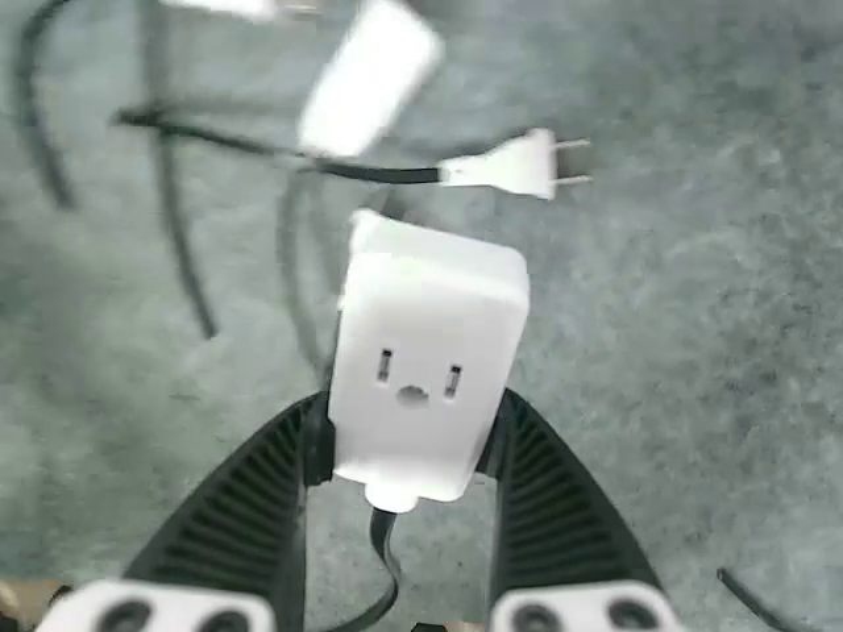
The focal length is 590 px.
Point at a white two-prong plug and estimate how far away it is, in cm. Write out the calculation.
Location: (514, 165)
Endpoints: (510, 193), (518, 135)
Apparent span = √((518 - 510)² + (193 - 135)²) = 59 px
Real span ≈ 2.0 cm
Distance from the camera = focal length × real span / apparent span = 590 × 2.0 / 59 = 20.0 cm
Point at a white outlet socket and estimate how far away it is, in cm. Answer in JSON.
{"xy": [422, 369], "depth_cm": 11.2}
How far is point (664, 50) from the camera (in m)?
0.210
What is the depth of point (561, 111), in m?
0.218
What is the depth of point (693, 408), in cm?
24.9
